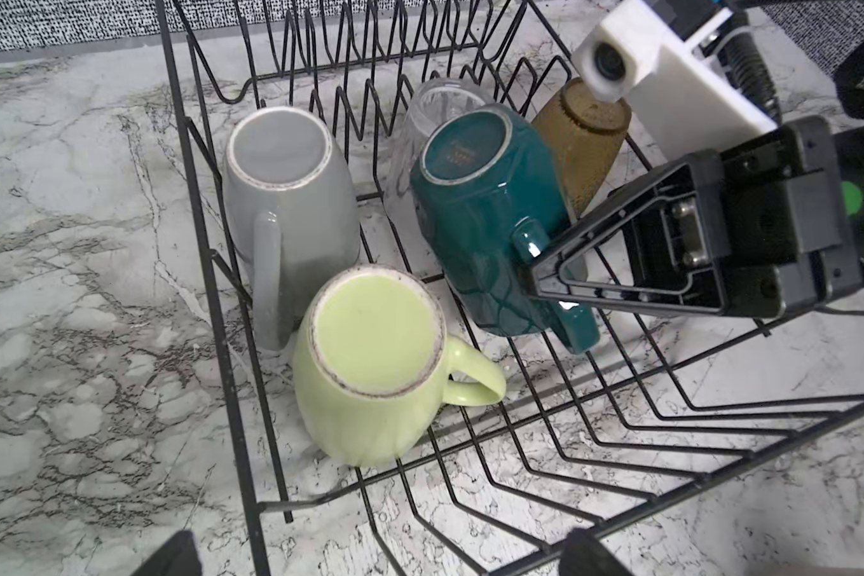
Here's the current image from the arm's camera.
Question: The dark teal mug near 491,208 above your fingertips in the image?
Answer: yes

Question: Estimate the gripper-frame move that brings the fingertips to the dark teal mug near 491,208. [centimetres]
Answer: 5.4 right / 3.9 up / 12.9 forward

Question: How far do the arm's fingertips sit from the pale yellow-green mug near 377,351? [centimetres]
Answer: 8.4

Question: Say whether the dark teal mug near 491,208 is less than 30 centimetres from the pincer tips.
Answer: yes

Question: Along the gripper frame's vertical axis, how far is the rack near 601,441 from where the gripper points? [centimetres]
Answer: 12.0 down

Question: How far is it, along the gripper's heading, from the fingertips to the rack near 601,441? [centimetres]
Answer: 16.2

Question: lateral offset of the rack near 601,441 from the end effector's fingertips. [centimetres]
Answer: 15.8 right

